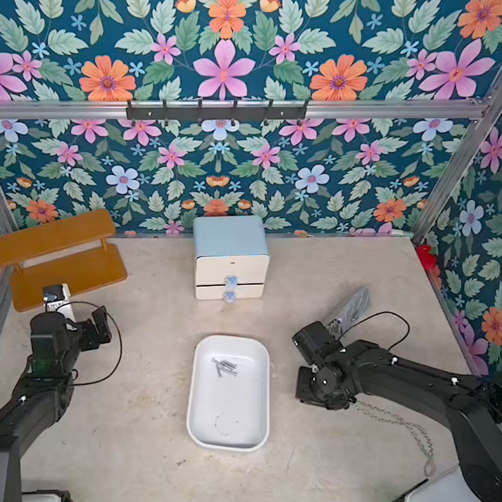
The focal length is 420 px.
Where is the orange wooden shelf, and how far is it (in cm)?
(104, 265), 116.1 cm
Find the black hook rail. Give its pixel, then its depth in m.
(165, 112), 0.933 m
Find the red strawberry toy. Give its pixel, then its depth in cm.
(428, 259), 118.2 cm
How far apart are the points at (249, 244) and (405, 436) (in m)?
0.520
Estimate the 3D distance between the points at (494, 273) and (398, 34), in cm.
56.4
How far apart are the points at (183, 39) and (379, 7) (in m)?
0.378
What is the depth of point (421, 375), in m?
0.552
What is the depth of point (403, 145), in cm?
103.6
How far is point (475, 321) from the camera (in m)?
1.033
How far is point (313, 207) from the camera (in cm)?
119.0
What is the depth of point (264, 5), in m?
0.800
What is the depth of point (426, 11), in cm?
80.9
